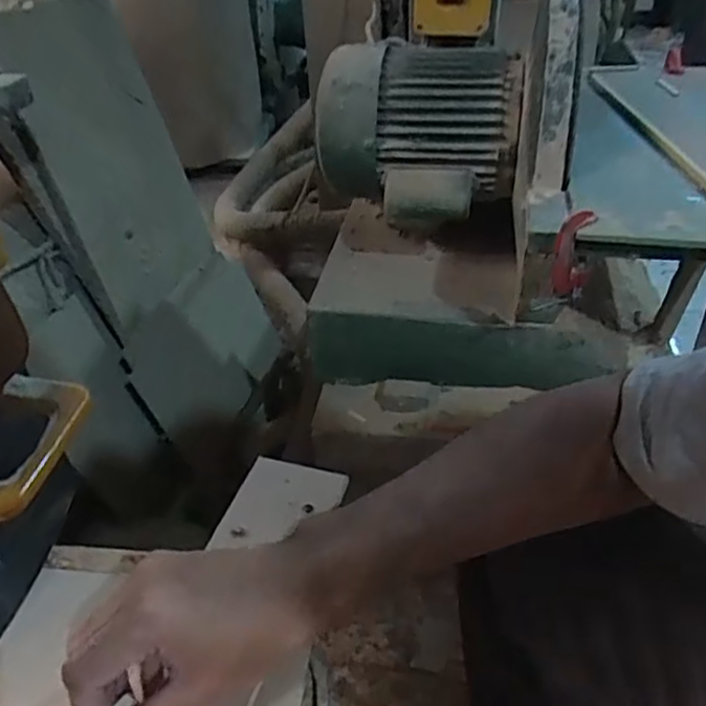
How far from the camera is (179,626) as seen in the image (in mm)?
288

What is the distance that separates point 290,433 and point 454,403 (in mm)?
426

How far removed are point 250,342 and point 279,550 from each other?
956 millimetres

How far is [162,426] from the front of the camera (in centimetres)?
108.8

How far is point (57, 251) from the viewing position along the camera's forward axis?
100.2 cm

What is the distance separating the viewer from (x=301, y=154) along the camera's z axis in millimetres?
2060

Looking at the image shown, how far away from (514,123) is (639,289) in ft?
1.52

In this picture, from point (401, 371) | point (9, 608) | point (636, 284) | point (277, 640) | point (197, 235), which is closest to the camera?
point (9, 608)

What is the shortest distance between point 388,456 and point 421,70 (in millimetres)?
448

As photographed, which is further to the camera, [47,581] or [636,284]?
[636,284]

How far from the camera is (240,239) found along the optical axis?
172.2cm

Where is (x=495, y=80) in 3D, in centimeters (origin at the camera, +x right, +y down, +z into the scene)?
(15.7, -29.9, 73.3)

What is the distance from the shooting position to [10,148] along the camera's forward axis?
36.11 inches

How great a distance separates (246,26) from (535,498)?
6.120 ft

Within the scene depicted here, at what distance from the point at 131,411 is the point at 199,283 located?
11.02 inches

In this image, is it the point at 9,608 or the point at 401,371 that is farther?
the point at 401,371

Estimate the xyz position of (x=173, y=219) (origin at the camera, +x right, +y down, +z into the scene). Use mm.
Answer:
(-317, -236, 1181)

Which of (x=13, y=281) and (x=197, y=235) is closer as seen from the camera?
(x=13, y=281)

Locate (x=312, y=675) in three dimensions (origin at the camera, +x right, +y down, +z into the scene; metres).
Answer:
(-0.023, 0.187, 0.389)

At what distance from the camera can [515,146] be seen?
0.72m

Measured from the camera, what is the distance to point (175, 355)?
1.10m

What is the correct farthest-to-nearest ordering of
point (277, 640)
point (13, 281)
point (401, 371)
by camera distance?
point (13, 281), point (401, 371), point (277, 640)

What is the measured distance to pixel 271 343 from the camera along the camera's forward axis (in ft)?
4.38
